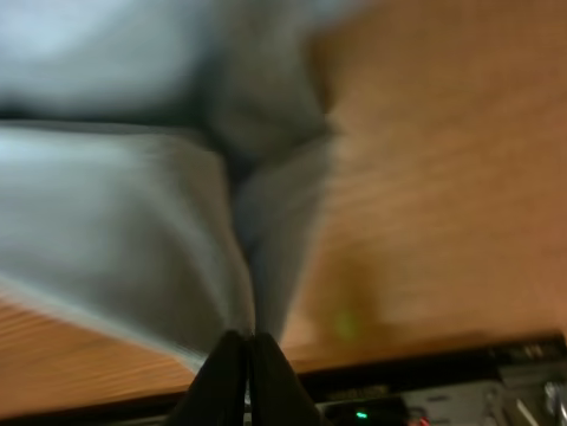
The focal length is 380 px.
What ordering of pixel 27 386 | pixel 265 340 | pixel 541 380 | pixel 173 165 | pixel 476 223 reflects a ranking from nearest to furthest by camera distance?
pixel 265 340 → pixel 173 165 → pixel 476 223 → pixel 541 380 → pixel 27 386

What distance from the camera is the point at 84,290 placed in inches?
9.36

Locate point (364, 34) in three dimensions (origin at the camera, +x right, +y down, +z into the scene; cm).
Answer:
(3.2, -7.2, 15.7)

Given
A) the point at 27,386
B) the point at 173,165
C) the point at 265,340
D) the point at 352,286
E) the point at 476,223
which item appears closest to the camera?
the point at 265,340

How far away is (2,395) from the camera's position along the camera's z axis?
341 mm

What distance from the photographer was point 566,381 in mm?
293

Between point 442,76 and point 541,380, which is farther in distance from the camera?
point 541,380

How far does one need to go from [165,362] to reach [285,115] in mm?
233

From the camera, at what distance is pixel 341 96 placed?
173 millimetres

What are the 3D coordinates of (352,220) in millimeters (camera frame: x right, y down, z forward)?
(38, 4, 218)

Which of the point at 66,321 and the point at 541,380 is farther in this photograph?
the point at 541,380

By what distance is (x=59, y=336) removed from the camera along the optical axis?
11.12 inches

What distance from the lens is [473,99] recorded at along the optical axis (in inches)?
6.97

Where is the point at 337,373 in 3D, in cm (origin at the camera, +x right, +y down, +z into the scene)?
(3.9, 12.0, 29.1)

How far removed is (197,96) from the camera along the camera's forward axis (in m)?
0.170

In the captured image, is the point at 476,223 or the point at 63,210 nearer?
the point at 63,210

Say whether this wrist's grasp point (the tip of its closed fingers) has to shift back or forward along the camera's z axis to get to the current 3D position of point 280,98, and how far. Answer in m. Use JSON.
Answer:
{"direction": "forward", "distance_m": 0.077}

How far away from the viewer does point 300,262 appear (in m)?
0.237

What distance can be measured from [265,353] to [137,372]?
11.34 inches

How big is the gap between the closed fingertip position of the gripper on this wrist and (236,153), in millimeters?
115

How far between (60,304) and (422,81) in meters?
0.258

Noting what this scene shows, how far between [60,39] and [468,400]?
0.344 m

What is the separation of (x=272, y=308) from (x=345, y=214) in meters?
0.089

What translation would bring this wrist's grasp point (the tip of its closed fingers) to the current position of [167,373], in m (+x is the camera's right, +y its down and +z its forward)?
(-0.090, 0.102, 0.223)

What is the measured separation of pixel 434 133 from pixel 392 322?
14.7 centimetres

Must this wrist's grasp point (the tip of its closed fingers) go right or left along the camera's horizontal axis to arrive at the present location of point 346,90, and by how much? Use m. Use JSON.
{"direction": "right", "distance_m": 0.037}

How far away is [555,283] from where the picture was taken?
10.06 inches
